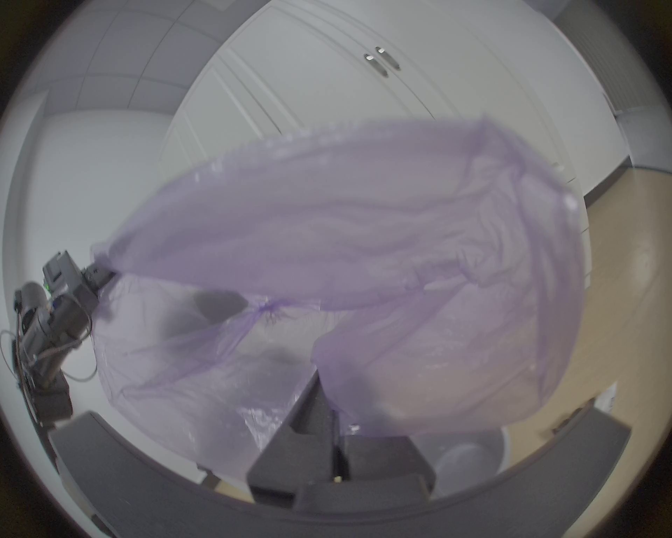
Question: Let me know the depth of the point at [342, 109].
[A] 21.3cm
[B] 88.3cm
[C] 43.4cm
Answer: C

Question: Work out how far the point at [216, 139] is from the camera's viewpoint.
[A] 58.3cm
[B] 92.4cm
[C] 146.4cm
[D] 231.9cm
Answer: A

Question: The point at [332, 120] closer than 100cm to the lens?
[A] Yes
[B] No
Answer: A

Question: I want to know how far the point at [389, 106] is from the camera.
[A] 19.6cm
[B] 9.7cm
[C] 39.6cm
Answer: C

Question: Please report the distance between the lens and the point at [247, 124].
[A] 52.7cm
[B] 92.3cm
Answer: A

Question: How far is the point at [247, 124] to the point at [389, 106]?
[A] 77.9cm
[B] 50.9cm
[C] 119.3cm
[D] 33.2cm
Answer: B

